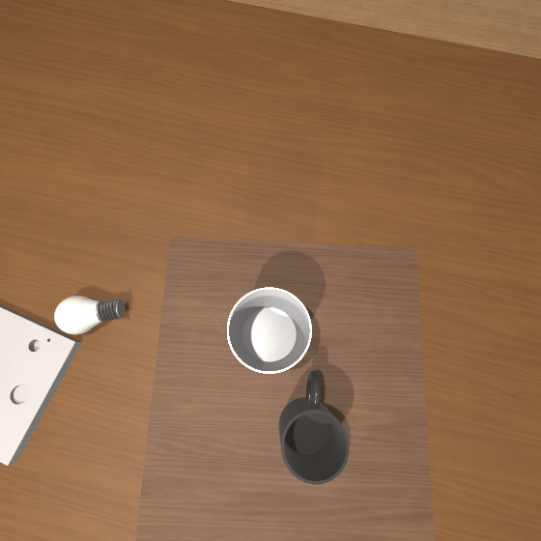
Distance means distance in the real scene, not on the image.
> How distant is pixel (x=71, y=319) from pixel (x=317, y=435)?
33 centimetres
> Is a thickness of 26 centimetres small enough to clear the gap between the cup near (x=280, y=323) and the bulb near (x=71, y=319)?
nope
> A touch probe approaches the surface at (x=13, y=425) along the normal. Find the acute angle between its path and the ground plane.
90°
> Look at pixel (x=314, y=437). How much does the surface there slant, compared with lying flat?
0°
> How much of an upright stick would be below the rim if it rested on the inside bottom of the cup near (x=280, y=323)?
12 centimetres
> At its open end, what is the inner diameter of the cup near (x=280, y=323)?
8 centimetres
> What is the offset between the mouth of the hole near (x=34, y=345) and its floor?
1 centimetre
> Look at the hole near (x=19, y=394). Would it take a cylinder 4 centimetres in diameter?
nope
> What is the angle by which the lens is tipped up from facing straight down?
13°
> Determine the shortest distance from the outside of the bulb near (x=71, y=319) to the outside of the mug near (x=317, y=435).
24 centimetres
